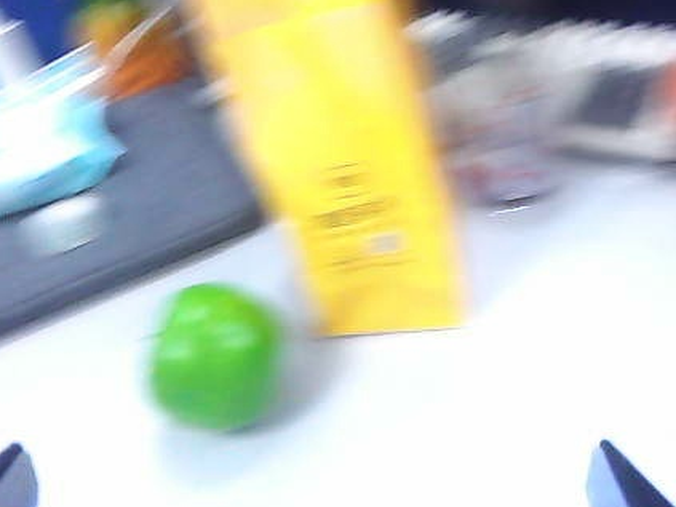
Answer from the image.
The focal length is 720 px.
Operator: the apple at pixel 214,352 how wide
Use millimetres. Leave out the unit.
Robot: 69
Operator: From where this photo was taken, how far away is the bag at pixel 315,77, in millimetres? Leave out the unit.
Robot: 359
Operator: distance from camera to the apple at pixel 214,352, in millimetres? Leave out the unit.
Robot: 380
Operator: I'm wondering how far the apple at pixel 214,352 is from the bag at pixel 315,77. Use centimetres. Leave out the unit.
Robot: 15
